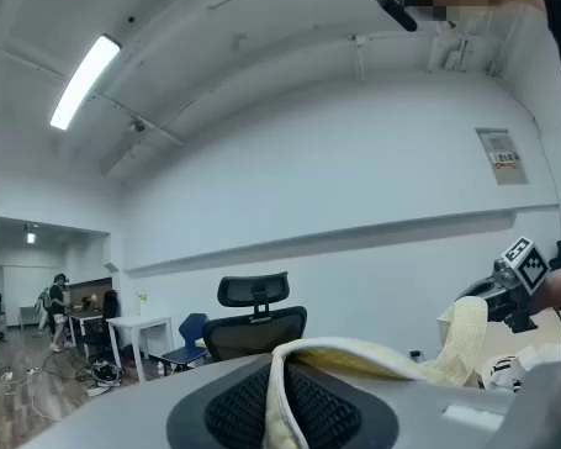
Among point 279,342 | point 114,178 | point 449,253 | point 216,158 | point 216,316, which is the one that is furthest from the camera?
point 114,178

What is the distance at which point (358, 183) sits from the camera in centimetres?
145.2

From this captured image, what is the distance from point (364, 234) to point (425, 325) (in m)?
0.897

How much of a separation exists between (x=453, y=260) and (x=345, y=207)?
0.966 meters

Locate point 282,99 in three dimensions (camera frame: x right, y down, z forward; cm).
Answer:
(2.8, -137.7, 191.6)

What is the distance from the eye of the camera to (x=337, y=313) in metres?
1.396

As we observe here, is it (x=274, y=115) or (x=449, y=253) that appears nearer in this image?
(x=449, y=253)

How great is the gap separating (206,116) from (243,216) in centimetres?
141.5

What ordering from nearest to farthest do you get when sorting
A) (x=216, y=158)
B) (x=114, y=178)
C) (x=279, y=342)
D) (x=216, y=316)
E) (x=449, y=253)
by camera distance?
(x=279, y=342), (x=449, y=253), (x=216, y=316), (x=216, y=158), (x=114, y=178)

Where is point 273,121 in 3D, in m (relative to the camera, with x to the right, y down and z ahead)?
(-0.075, -1.088, 1.897)

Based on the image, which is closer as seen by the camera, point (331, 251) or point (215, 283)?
point (331, 251)

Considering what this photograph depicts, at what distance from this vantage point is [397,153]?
1384mm

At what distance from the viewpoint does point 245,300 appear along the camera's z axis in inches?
30.32

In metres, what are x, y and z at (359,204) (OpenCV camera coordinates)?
(0.614, -0.171, 1.415)

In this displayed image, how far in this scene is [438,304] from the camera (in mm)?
1113

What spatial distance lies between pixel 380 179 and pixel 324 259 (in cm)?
79.4

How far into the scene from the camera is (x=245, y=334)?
0.740 meters

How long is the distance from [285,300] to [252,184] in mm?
1153

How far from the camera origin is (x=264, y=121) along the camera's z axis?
1.938m

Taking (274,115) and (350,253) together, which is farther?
(274,115)

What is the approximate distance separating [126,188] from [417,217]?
429.0 cm

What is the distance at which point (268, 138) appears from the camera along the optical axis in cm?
186.9

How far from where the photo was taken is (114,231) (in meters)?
2.639
